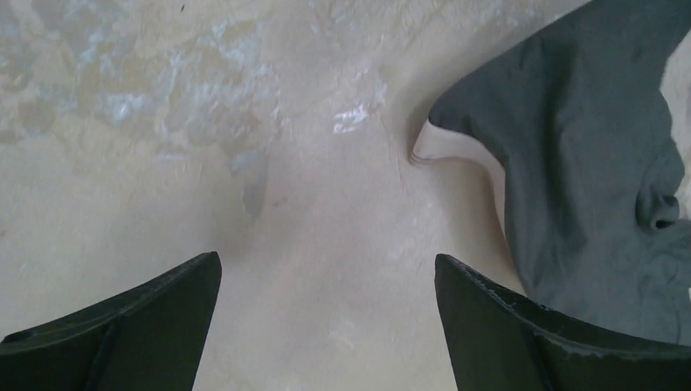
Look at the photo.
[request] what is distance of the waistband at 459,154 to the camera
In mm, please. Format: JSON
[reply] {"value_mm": 241}
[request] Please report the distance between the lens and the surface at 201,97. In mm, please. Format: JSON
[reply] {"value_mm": 221}
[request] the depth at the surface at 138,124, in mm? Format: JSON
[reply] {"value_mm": 215}
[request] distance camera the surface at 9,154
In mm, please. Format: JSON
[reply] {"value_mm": 203}
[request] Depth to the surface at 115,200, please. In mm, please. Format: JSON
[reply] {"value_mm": 216}
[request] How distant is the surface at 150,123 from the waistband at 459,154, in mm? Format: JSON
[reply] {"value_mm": 187}
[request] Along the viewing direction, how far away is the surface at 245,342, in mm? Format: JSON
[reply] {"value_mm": 236}
